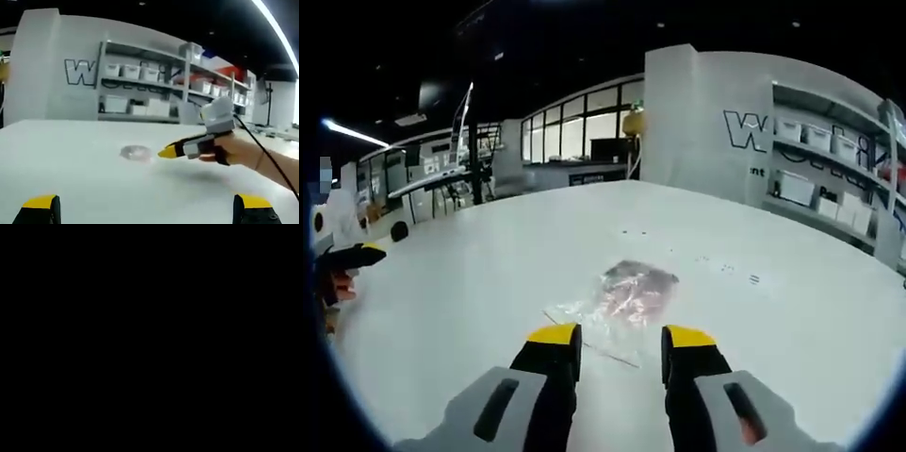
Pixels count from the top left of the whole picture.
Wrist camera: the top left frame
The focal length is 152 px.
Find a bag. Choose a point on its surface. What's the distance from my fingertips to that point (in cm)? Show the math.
Where the fingertips would meet: pixel (143, 189), depth ≈ 12.4 cm
Bag: pixel (135, 152), depth ≈ 42.4 cm
Forward = object depth - fingertip depth = 42.4 - 12.4 = 30.0 cm
Right of the fingertips ≈ -2.9 cm
Down from the fingertips ≈ 1.0 cm
Total distance = sqrt(forward^2 + right^2 + down^2) = sqrt(30.0^2 + (-2.9)^2 + 1.0^2) = 30.2 cm
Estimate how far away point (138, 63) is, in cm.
284.9
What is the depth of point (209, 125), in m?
0.307
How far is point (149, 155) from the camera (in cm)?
43.8
